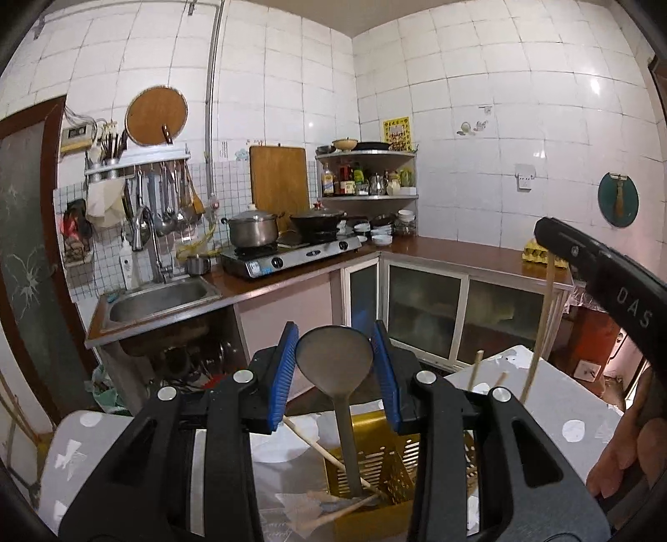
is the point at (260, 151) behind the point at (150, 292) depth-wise yes
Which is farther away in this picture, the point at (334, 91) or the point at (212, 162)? the point at (334, 91)
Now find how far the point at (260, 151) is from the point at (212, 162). roughly 0.32m
